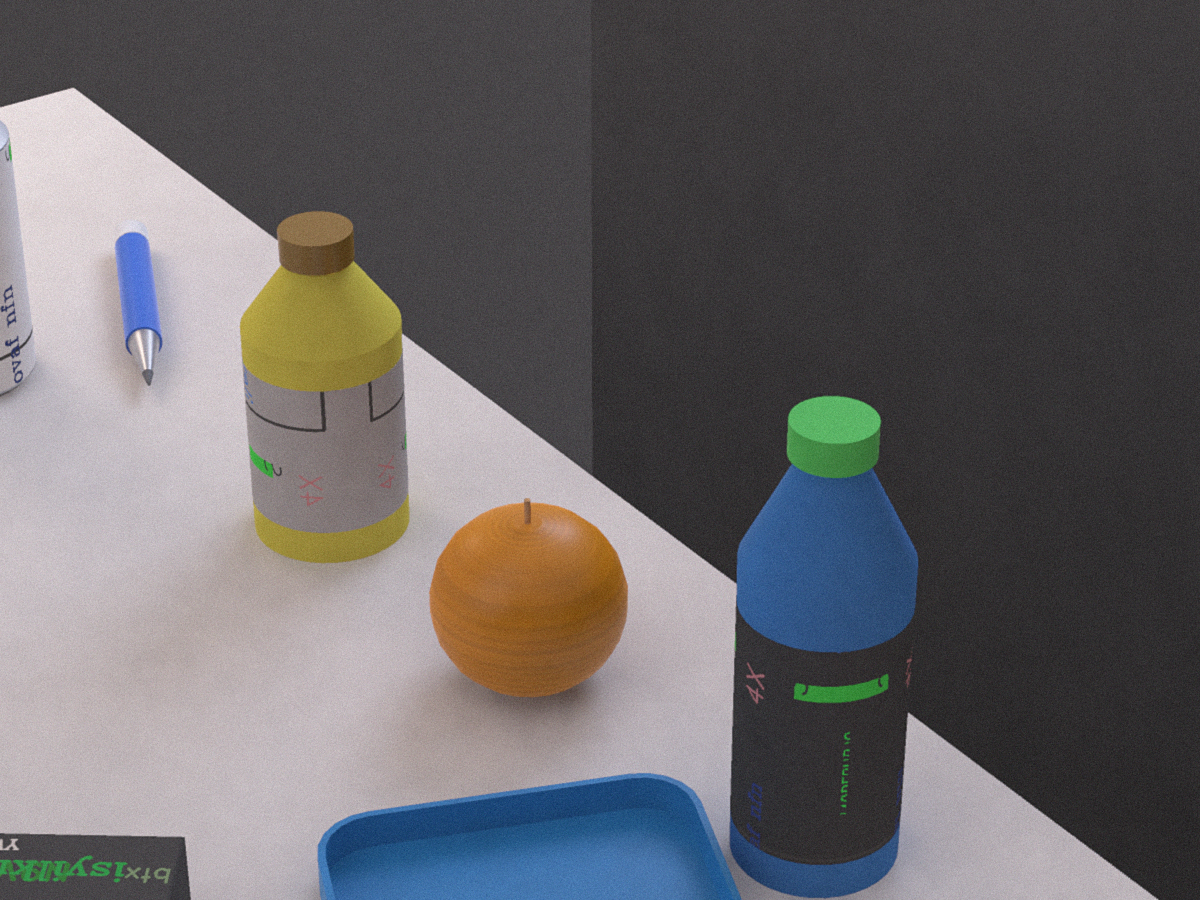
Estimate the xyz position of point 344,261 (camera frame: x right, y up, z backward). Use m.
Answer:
(-0.101, 0.074, -1.135)

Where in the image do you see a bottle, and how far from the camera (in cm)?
(822, 664), 95.1 cm

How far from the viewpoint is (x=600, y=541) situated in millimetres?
1086

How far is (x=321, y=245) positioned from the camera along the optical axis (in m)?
1.125

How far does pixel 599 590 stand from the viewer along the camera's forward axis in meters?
1.072

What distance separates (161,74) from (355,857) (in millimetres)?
2149

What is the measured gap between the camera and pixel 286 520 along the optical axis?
117.6 centimetres

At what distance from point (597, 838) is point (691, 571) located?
178mm

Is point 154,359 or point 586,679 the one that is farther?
point 154,359

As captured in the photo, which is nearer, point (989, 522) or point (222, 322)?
point (222, 322)

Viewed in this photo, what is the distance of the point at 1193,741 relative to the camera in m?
1.527

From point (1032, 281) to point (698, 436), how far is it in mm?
371

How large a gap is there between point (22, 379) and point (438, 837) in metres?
0.380

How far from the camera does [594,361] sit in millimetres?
1919

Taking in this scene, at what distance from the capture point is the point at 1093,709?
62.57 inches

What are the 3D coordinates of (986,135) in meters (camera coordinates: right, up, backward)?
(0.203, 0.166, -1.512)

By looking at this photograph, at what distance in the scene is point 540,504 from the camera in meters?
1.097

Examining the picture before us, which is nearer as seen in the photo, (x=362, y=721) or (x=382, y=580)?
(x=362, y=721)
